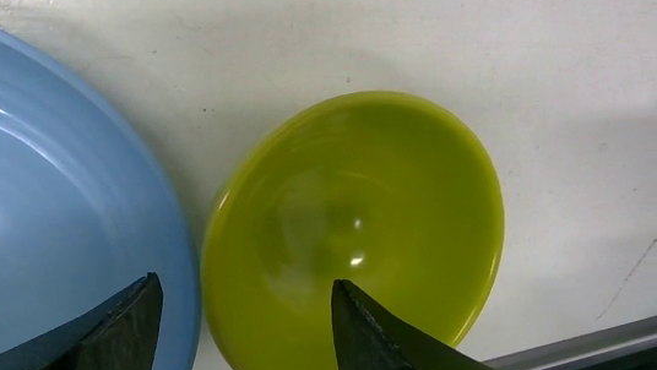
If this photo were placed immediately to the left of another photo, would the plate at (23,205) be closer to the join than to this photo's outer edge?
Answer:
no
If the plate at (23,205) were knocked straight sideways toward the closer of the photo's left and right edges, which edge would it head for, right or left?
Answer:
left
